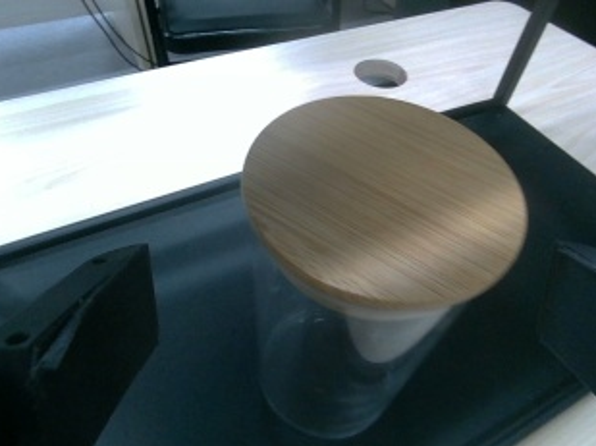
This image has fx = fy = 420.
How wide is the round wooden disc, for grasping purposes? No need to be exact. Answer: 7 centimetres
